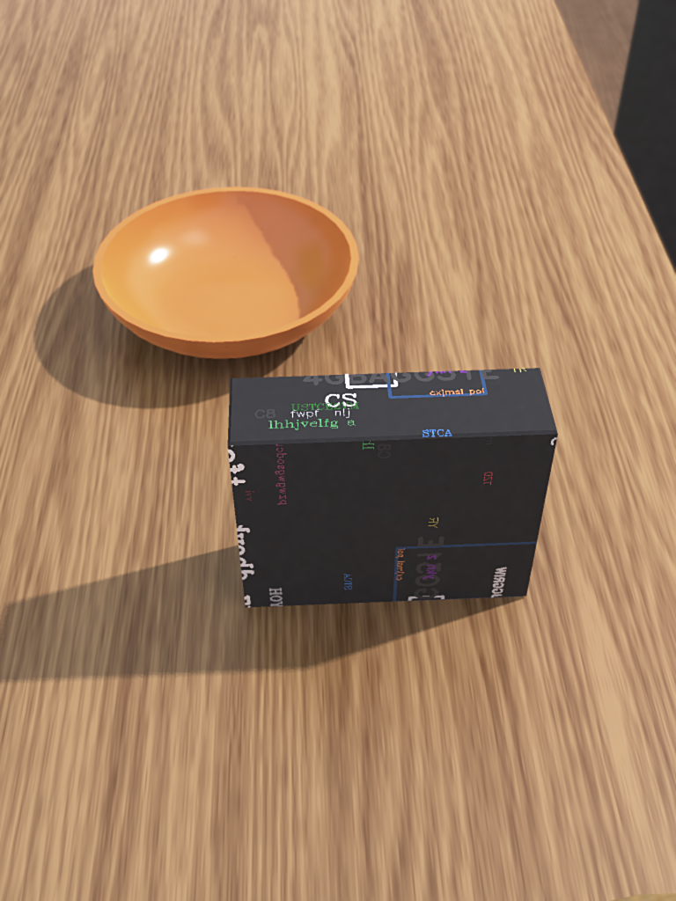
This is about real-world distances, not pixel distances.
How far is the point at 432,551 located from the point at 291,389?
6.7cm

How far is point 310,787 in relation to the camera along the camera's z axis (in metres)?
0.300

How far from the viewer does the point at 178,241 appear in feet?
1.535

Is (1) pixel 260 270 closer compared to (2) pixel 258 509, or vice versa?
(2) pixel 258 509

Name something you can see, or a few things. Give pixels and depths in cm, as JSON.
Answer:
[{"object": "box", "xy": [389, 485], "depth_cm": 30.5}]

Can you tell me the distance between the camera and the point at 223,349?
0.401 meters

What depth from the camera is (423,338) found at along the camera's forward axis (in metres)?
0.439

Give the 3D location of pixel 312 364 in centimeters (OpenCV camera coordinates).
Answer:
(-1.0, -3.4, 42.8)

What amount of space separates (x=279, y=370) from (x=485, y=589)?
13.2 cm

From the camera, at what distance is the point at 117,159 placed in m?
0.539

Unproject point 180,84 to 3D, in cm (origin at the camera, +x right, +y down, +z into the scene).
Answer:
(-8.8, -20.3, 59.6)

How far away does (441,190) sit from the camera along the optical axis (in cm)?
51.7

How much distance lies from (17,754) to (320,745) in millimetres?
87

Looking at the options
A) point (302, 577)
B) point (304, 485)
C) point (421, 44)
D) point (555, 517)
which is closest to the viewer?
point (304, 485)

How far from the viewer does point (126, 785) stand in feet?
0.987

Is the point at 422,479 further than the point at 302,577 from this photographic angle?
No

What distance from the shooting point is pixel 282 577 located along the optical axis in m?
0.333

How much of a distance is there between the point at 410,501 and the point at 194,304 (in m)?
0.177
